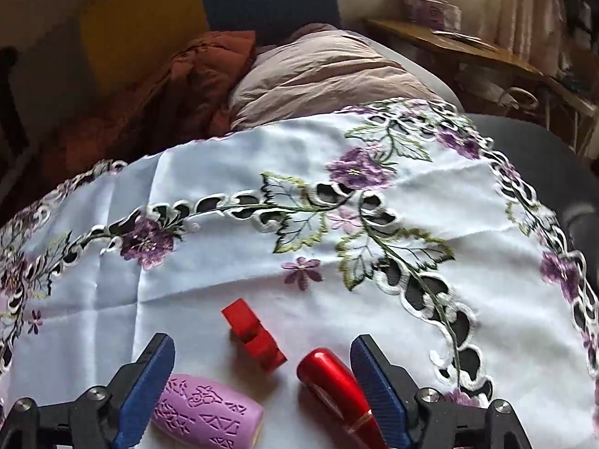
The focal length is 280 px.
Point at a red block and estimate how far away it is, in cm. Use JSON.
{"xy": [256, 339], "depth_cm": 15.0}
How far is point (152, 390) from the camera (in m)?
0.09
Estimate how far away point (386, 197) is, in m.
0.22
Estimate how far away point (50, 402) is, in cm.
16.5
